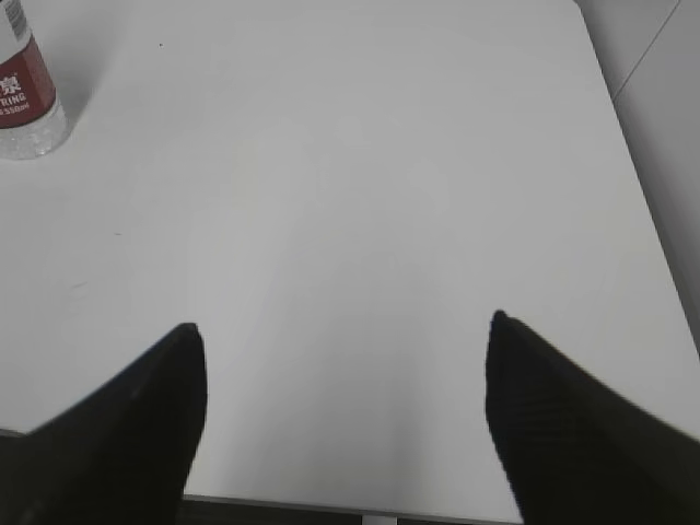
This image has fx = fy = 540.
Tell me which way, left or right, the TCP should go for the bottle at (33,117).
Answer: Left.
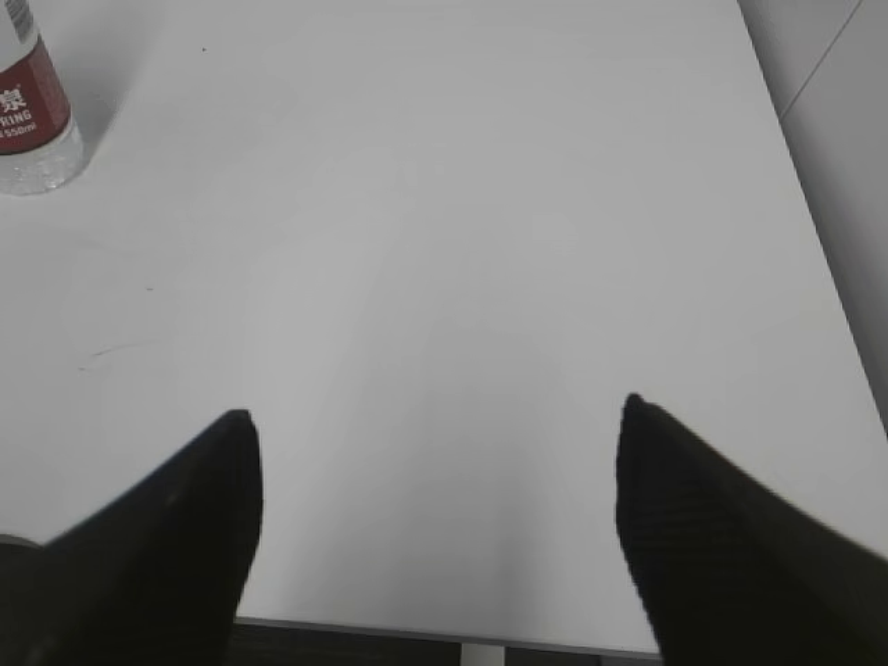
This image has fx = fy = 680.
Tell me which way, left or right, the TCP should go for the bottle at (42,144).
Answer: Left.
